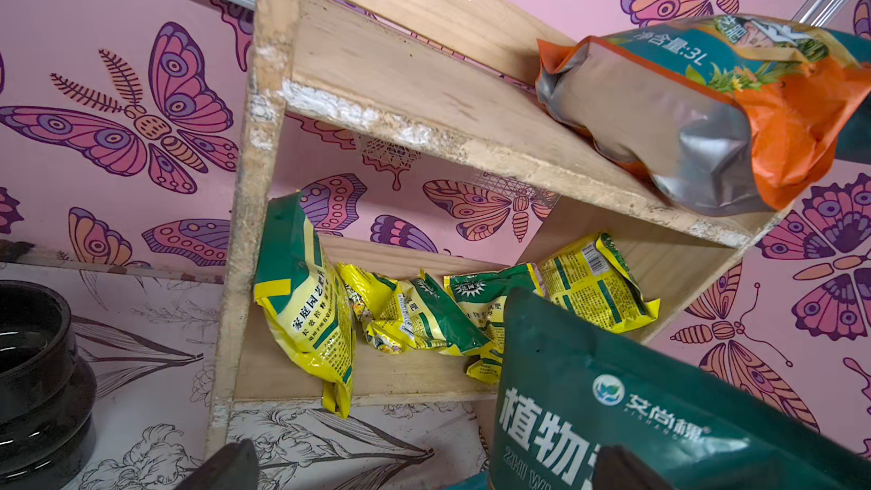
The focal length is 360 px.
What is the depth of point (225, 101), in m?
0.455
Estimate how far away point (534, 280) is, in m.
0.434
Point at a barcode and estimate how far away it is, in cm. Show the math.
Location: (408, 325)
Opposite edges: (399, 295), (407, 335)
Apparent span = sqrt((407 - 399)^2 + (335 - 295)^2) = 41 px
Real span ≈ 3.2 cm
Distance = focal length * real span / apparent span = 360 * 3.2 / 41 = 28.1 cm
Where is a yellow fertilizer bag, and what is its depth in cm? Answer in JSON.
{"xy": [297, 289], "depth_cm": 21.8}
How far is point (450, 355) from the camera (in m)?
0.339
